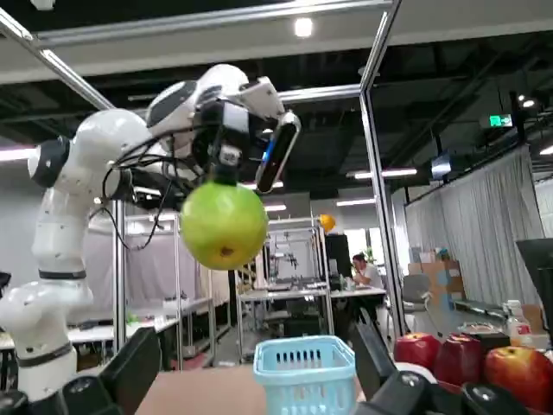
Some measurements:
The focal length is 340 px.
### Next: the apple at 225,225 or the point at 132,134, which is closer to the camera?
the apple at 225,225

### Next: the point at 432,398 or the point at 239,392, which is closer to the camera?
the point at 432,398

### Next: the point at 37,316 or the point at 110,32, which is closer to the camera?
the point at 37,316

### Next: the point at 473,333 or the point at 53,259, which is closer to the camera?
the point at 53,259

